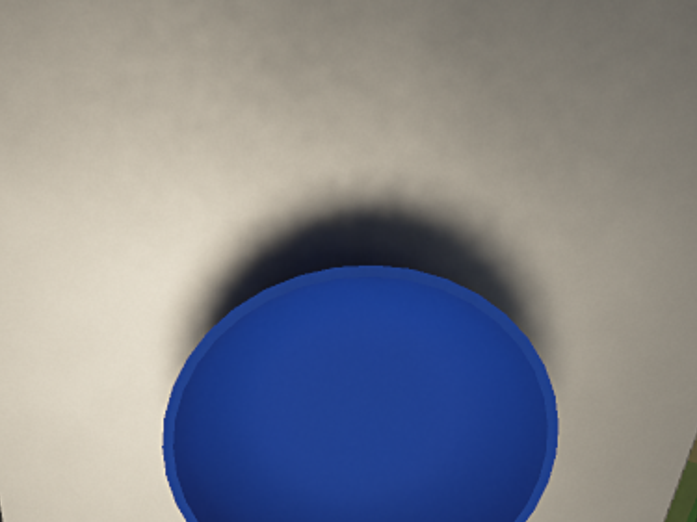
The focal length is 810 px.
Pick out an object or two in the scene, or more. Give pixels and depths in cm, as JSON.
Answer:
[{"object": "bowl", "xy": [359, 435], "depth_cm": 24.5}]

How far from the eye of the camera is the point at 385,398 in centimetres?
24.1

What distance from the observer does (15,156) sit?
0.695 feet

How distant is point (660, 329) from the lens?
245 mm

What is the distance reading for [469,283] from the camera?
0.235 metres

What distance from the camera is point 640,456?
0.260 m
